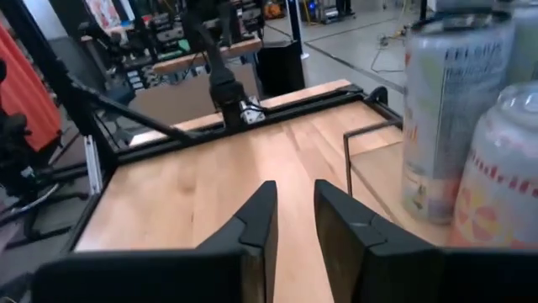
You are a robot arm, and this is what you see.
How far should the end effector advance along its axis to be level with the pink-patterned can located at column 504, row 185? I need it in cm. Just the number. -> 2.1
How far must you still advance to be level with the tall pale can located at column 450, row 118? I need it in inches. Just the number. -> 2.9
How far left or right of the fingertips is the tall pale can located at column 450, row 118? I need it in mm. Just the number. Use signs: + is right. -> 106
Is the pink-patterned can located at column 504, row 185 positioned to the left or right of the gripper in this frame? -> right
